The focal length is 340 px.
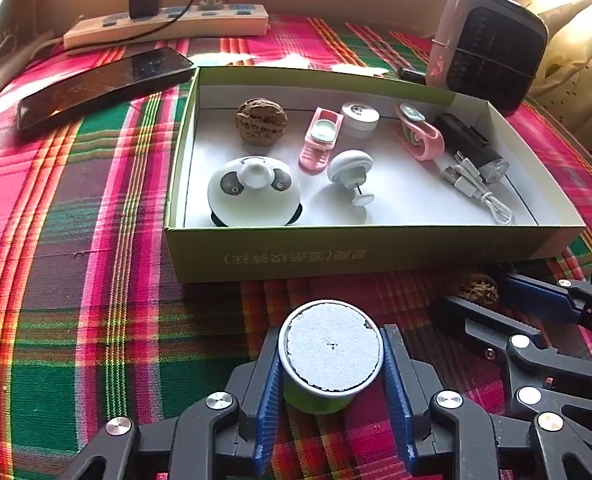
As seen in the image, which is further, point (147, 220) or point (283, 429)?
point (147, 220)

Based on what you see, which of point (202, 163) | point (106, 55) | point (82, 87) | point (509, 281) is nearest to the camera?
point (509, 281)

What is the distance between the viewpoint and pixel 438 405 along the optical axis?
0.231 ft

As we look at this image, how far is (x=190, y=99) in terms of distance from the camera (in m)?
0.177

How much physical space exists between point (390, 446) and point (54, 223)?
0.196m

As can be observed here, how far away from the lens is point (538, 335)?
97 mm

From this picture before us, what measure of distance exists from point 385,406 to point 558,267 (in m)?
0.166

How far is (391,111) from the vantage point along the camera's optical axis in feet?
0.816

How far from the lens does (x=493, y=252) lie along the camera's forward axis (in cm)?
16.2

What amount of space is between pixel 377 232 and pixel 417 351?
57 millimetres

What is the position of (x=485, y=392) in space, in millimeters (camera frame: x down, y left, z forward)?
(70, -85, 127)

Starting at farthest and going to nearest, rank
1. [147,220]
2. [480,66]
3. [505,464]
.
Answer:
[480,66] → [147,220] → [505,464]

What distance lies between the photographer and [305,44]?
354mm

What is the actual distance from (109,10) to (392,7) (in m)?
0.467

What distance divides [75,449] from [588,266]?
13.12 inches

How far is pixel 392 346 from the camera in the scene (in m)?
0.099

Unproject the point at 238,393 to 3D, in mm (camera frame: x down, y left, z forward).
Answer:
(40, 16, 83)

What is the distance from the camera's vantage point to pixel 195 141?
0.663 ft

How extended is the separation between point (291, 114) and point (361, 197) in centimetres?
9.6

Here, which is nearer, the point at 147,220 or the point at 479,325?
the point at 479,325

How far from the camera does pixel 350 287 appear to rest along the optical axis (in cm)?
15.4

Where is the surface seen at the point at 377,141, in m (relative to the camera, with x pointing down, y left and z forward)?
(-0.070, -0.057, 0.230)

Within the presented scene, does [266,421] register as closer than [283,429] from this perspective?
Yes
